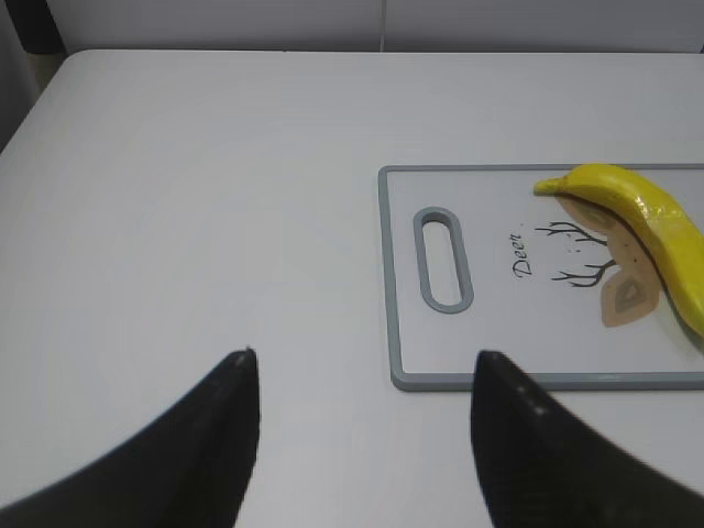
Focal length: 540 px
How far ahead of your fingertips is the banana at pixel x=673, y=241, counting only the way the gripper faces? 292 mm or so.
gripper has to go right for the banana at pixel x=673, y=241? Yes
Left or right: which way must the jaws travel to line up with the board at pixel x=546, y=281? Right.
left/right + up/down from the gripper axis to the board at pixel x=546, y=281 The alignment correction needed for the board at pixel x=546, y=281 in gripper coordinates is 148 mm to the right and 102 mm down.
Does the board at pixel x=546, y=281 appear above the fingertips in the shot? Yes.
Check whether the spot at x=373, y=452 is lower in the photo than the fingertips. Yes.
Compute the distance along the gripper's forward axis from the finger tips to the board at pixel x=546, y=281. Around 291 mm to go.
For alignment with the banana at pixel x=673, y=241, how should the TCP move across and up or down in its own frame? Go 240 mm to the right and 69 mm down.
